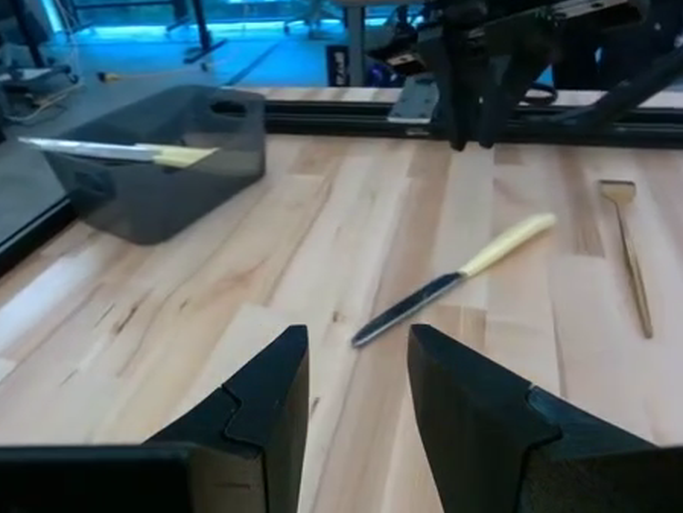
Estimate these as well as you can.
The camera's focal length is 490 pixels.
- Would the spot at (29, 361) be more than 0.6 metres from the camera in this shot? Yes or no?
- no
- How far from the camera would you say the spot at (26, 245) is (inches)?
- I'd say 17.2 inches.
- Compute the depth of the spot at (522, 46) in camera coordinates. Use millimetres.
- 321 millimetres.
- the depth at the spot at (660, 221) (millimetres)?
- It's 428 millimetres away.
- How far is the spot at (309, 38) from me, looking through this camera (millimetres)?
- About 4227 millimetres from the camera.
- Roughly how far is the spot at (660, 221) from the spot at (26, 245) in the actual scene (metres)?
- 0.561 metres
